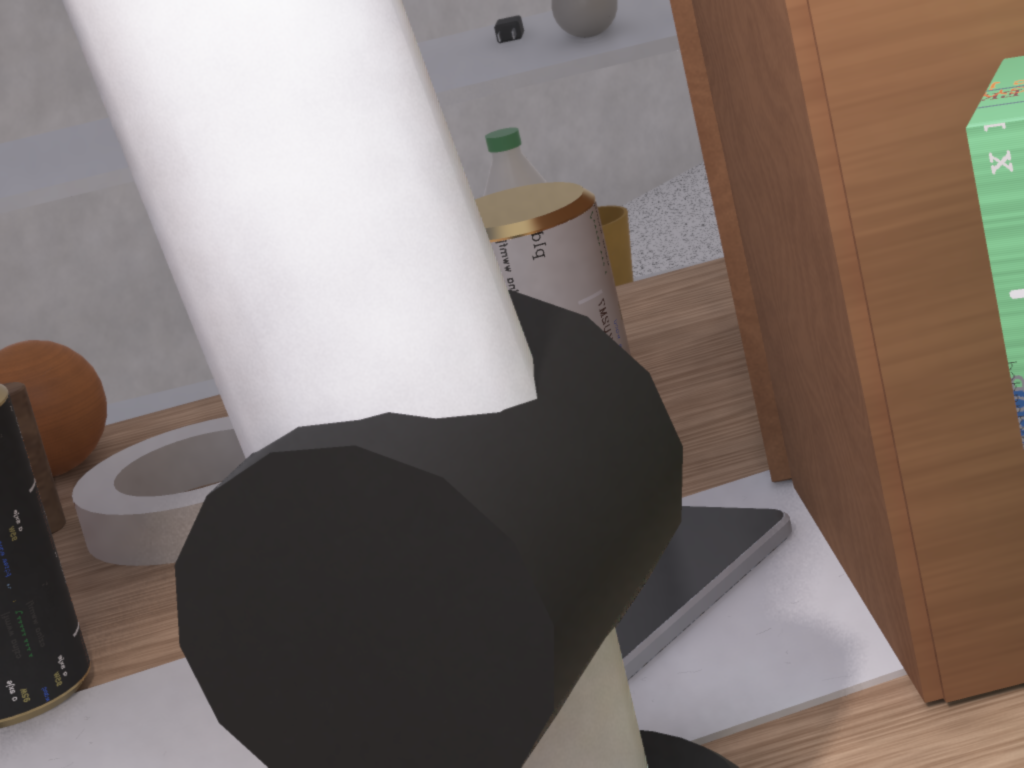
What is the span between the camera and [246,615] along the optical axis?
0.69 metres

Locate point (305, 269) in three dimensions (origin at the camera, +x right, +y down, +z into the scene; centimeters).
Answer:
(-5.2, -2.9, 66.6)

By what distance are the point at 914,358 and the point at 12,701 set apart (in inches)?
15.03

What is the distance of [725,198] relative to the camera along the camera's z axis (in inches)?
40.06

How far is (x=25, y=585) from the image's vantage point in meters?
0.99

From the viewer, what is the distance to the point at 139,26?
0.66 m

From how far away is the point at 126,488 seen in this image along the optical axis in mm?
1199

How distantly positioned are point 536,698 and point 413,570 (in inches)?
1.75

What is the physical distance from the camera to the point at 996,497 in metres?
0.83

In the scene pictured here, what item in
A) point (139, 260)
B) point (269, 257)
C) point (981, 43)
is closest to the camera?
point (269, 257)

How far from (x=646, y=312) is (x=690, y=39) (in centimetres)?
33.8

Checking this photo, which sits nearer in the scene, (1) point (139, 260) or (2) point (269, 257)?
(2) point (269, 257)

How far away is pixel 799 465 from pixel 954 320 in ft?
0.70

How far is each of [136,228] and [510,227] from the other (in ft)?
10.18

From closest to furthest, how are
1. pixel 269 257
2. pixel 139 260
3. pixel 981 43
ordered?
pixel 269 257, pixel 981 43, pixel 139 260

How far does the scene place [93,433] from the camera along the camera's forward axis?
4.180 feet

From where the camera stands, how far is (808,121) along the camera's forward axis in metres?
0.79

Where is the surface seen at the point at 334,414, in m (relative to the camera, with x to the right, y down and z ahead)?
(-0.045, 0.008, 0.678)

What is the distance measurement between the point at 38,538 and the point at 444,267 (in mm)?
369

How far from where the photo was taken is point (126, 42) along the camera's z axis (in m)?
0.66

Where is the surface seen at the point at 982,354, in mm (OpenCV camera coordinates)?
(144, -9, 814)

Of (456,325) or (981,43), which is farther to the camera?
(981,43)
